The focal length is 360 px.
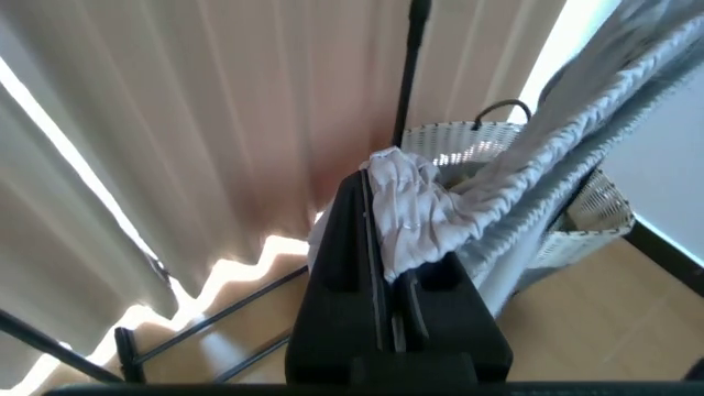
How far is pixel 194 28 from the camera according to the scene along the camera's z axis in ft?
1.99

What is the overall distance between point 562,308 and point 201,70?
1169 millimetres

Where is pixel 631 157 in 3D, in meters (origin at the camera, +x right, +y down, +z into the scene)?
(0.946, -0.122, 1.178)

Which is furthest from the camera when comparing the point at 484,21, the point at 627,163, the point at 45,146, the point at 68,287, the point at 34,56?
the point at 627,163

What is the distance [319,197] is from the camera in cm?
109.5

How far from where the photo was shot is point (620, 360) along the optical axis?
1.01 meters

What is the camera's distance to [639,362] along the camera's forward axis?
1.00 m

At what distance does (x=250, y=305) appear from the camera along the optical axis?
1.06 metres

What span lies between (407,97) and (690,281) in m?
1.21

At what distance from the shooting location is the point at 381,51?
33.45 inches

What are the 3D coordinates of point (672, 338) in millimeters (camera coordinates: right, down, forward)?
(973, 428, 1057)

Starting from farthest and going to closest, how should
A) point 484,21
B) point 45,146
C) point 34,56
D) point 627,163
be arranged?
point 627,163 → point 484,21 → point 45,146 → point 34,56

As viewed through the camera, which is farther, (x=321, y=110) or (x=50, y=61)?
(x=321, y=110)

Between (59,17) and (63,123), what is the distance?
0.488 feet

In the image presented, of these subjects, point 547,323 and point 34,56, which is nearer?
point 34,56

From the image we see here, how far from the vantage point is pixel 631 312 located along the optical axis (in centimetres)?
109.6

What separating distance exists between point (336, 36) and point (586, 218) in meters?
0.75

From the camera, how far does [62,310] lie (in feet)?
2.63

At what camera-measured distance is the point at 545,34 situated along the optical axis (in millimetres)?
1186

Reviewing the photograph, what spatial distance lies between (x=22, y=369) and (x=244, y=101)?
0.87m

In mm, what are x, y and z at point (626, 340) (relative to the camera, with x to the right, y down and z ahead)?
(824, 429, 1042)

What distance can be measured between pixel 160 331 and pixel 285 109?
724mm
